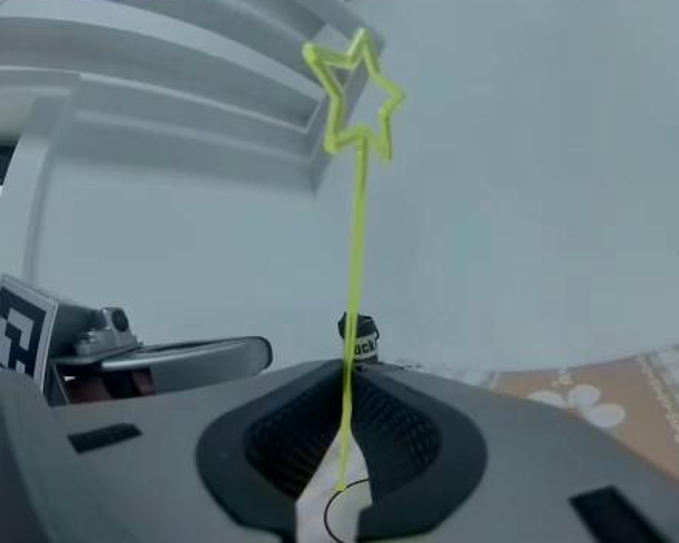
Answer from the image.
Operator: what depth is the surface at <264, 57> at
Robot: 665 millimeters
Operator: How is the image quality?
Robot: Somewhat soft, with a cool tint
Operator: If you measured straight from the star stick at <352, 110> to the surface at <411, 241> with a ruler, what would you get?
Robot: 581 millimeters
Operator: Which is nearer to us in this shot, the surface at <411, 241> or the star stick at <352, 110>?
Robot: The surface at <411, 241>
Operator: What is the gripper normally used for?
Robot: Grasping and holding objects
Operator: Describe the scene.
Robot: A gripper with dark, textured fingers holds a thin yellow-green stick topped with an open star. Behind it are pale walls and a small dark object with a white label. A tan cloth with a white flower pattern is on the right, and part of a black-and-white square marker shows on the left.
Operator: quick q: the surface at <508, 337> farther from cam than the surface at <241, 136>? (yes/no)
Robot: No
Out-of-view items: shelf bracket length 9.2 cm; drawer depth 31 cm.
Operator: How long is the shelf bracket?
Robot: 9.2 cm
